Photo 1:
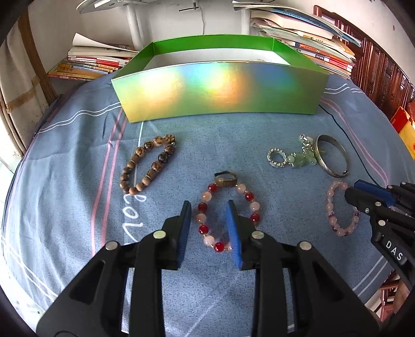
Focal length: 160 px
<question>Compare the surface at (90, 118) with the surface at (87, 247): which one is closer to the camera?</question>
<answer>surface at (87, 247)</answer>
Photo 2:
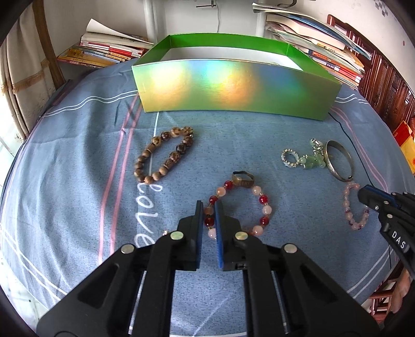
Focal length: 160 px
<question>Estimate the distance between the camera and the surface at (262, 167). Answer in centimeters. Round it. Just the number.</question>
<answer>15</answer>
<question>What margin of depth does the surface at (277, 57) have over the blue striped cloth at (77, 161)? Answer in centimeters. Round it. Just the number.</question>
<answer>12</answer>
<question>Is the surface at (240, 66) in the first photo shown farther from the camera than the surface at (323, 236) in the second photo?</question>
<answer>yes</answer>
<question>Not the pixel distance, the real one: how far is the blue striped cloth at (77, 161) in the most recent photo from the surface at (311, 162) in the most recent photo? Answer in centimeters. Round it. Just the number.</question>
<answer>28</answer>
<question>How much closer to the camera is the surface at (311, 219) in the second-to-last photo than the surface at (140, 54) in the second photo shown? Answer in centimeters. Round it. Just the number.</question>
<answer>22</answer>
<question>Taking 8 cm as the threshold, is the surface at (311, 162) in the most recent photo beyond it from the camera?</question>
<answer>yes</answer>
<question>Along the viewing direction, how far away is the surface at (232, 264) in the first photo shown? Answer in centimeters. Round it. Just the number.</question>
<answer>10</answer>
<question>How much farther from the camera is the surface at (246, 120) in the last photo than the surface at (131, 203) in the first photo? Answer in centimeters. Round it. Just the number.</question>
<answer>6</answer>
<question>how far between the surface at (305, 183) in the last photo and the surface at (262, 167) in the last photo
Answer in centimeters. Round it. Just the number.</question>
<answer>5</answer>
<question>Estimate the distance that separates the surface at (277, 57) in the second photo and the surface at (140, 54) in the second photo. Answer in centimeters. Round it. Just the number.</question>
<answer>36</answer>
